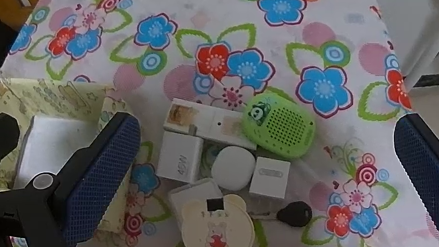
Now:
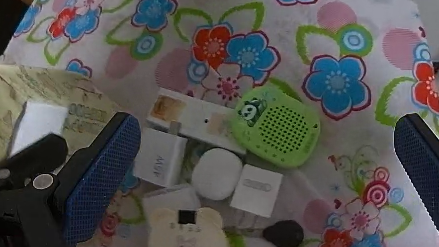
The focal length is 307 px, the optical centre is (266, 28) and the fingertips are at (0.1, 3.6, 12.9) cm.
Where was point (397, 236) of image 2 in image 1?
[388, 208]
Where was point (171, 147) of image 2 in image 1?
[192, 147]
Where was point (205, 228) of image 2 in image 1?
[232, 213]
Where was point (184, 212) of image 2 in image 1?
[212, 201]
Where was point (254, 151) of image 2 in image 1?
[264, 146]
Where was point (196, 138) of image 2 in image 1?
[211, 139]
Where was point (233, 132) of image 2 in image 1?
[245, 131]
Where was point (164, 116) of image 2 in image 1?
[180, 122]
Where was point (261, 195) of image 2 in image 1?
[275, 181]
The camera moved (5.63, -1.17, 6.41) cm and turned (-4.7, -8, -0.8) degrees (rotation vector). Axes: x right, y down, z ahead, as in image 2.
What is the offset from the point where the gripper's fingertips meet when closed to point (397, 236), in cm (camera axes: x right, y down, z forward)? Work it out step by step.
Match in image 1: (388, 208)
Lens distortion: too large to triangulate
Estimated depth ~ 23.3 cm
Right of the camera ~ 13.1 cm
Down from the camera ~ 20.7 cm
From the fingertips = (right, down, depth) - fingertips = (13.1, 20.7, 23.3) - (0.1, 3.6, 12.9) = (13.0, 17.1, 10.4) cm
Between the fingers? no
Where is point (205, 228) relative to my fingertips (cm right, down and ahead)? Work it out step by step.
Match in image 1: (232, 213)
Lens distortion: too large to triangulate
Estimated depth ~ 22.6 cm
Right of the camera ~ -5.4 cm
Down from the camera ~ 17.8 cm
From the fingertips = (right, down, depth) - fingertips = (-5.4, 17.8, 22.6) - (0.1, 3.6, 12.9) = (-5.5, 14.2, 9.7) cm
Between the fingers? no
